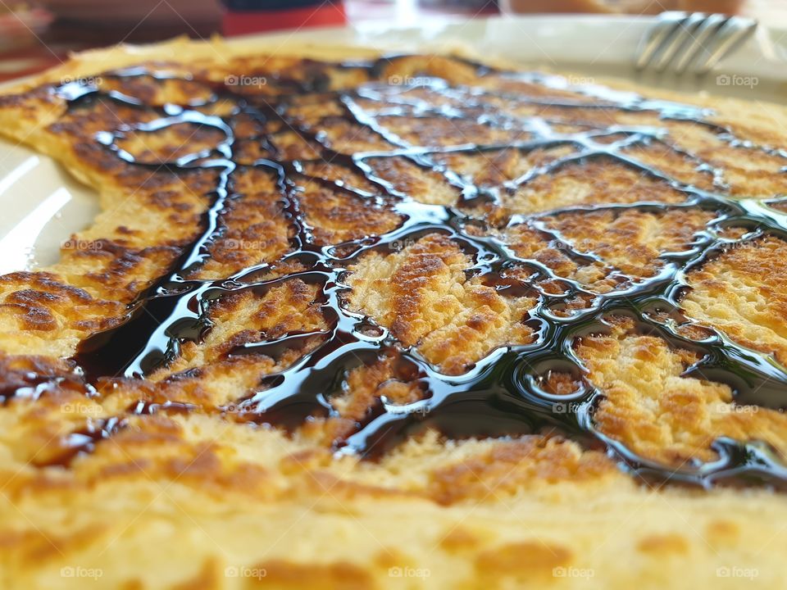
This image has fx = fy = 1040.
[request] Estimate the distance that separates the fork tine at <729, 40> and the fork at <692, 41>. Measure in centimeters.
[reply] 1.1
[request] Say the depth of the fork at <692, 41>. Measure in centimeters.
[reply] 33.2
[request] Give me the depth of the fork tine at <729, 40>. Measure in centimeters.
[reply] 32.9
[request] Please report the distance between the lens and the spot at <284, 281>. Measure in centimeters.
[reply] 23.3
